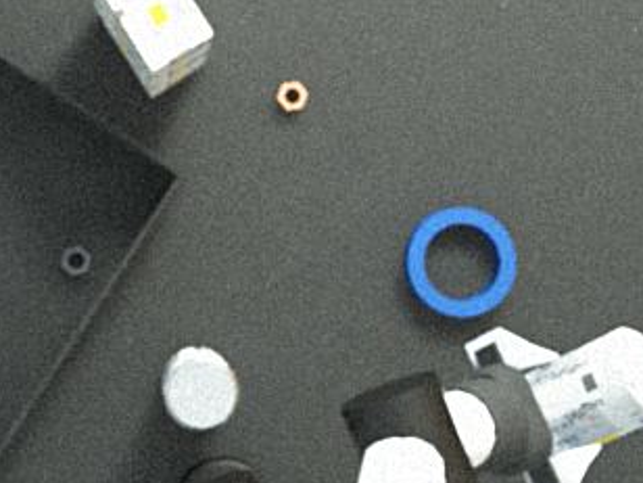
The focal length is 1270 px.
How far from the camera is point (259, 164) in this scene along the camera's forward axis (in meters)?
1.26

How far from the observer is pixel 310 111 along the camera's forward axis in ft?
4.16

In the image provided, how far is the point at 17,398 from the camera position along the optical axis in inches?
47.99

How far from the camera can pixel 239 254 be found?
4.116 feet

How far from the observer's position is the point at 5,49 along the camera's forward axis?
122.5 cm

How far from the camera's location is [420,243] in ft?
4.12

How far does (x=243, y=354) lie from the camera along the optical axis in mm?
1253
